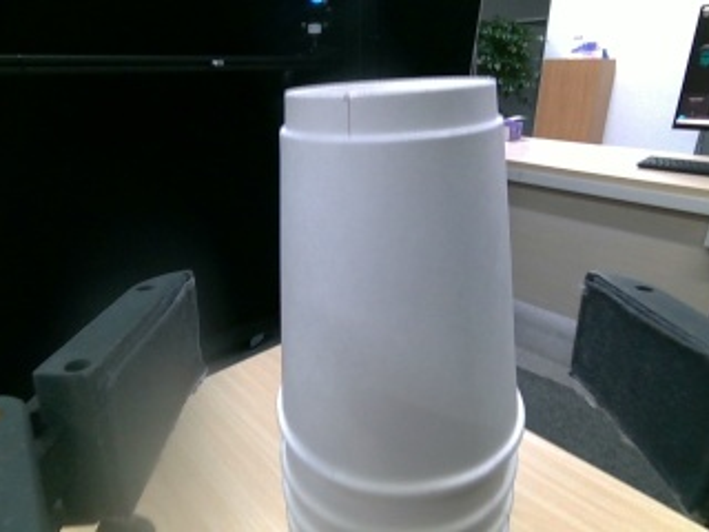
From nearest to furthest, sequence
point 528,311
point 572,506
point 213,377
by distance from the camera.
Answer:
point 572,506
point 213,377
point 528,311

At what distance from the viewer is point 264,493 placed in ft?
1.554

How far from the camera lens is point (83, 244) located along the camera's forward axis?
118.5 cm

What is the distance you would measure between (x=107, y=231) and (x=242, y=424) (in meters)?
0.863

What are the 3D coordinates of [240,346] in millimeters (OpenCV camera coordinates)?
(-359, 254, 1510)

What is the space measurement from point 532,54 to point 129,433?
5159mm

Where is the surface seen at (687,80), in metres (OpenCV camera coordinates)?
(1.091, -0.606, 1.586)

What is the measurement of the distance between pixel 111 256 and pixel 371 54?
3.096 ft

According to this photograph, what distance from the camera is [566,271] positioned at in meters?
1.617

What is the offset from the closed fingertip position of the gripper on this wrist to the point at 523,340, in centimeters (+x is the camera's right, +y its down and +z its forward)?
(62.8, 27.2, 170.5)

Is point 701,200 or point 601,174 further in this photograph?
point 601,174

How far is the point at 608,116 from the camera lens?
4.319m

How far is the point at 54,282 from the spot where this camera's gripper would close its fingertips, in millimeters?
1288

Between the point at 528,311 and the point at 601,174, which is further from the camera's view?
the point at 528,311

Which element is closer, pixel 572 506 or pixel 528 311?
pixel 572 506

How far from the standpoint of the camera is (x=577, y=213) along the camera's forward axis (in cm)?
153.2

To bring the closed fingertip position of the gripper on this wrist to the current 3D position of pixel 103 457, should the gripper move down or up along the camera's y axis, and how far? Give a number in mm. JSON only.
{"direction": "down", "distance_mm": 20}

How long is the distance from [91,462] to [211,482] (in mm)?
474

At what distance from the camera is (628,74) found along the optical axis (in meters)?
4.118

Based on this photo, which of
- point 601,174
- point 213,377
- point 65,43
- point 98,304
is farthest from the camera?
point 601,174

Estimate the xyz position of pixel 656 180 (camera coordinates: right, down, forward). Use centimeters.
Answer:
(85.5, -24.1, 137.0)

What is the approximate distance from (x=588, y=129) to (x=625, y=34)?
0.796 m

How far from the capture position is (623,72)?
13.584ft

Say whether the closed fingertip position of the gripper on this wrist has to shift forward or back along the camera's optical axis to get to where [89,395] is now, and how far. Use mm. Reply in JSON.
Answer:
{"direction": "back", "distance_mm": 49}

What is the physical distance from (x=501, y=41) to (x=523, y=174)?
3124 millimetres

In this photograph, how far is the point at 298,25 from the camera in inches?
55.96

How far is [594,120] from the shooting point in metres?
4.287
